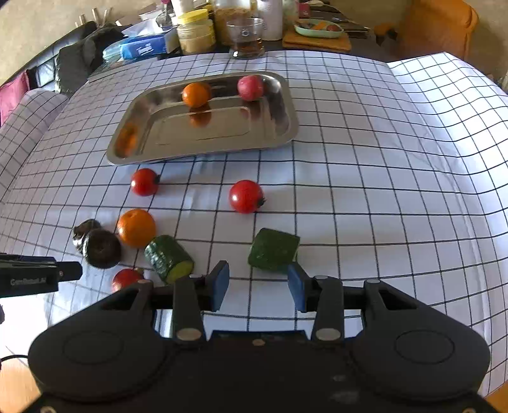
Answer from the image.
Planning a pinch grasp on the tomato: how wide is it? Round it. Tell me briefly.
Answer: Maybe 3 centimetres.
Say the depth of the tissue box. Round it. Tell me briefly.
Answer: Roughly 45 centimetres.
